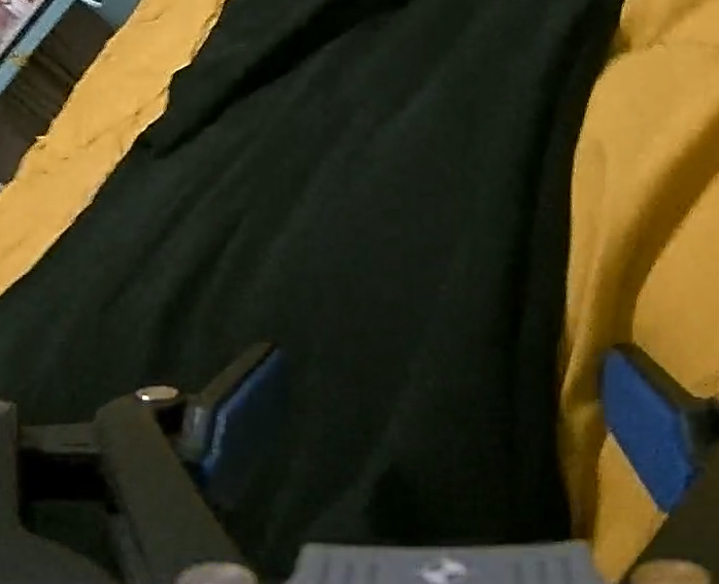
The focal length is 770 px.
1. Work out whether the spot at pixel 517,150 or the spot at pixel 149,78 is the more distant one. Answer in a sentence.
Of the spot at pixel 517,150 and the spot at pixel 149,78, the more remote from the camera is the spot at pixel 149,78.
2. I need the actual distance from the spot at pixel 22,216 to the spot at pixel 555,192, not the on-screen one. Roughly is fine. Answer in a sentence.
The spot at pixel 22,216 and the spot at pixel 555,192 are 78cm apart.
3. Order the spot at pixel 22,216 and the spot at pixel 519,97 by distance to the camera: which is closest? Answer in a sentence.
When the spot at pixel 22,216 and the spot at pixel 519,97 are compared by distance to the camera, the closer is the spot at pixel 519,97.
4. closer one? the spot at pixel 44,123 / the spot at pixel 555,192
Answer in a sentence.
The nearer to the camera, of the spot at pixel 44,123 and the spot at pixel 555,192, is the spot at pixel 555,192.
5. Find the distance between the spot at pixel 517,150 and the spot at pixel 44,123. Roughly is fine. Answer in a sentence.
As the crow flies, the spot at pixel 517,150 to the spot at pixel 44,123 is 307cm.
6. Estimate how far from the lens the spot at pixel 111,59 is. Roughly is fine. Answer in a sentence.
The estimated depth of the spot at pixel 111,59 from the camera is 111cm.
